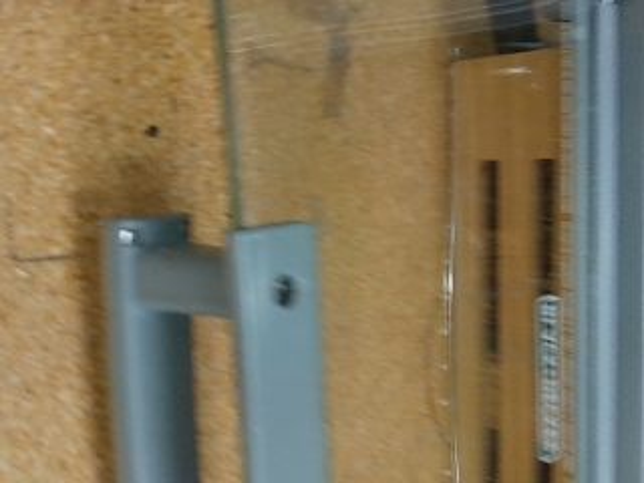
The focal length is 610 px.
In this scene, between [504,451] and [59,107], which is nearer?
[59,107]

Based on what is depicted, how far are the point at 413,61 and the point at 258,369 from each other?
17.5 cm

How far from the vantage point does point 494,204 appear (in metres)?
0.270

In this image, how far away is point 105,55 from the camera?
16.3 centimetres

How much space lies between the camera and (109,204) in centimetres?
16.6

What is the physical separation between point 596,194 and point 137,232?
173mm

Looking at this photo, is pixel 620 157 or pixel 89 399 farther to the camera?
pixel 620 157

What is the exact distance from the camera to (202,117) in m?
0.185

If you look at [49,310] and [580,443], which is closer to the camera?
[49,310]

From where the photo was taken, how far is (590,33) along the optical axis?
22.3cm

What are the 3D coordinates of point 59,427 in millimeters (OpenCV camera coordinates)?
(-69, 48, 158)

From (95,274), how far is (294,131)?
0.084 m

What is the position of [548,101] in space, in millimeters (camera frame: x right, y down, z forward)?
(87, -55, 250)

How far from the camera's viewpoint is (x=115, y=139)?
16.6 centimetres

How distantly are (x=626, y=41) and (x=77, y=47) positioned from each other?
0.190 metres

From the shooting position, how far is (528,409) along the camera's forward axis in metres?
0.269

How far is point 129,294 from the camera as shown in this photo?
0.145m
